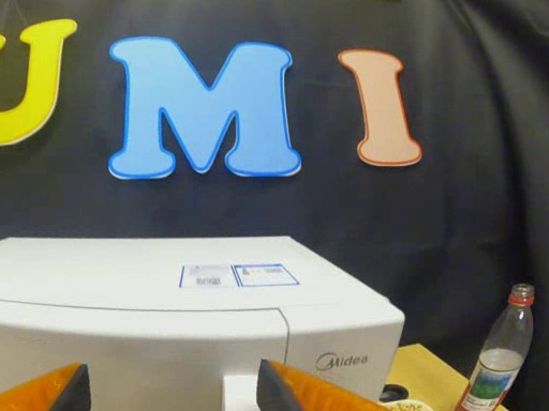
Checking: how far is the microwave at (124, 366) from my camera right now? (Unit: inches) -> around 5.4 inches
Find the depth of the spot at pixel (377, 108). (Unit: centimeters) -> around 65.1 centimeters
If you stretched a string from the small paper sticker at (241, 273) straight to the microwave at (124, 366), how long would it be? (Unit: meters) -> around 0.116 meters
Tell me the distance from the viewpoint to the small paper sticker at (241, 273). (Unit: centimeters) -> around 24.0 centimeters
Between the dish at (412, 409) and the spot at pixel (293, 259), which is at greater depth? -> the dish at (412, 409)
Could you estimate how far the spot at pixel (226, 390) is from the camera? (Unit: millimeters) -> around 141 millimeters
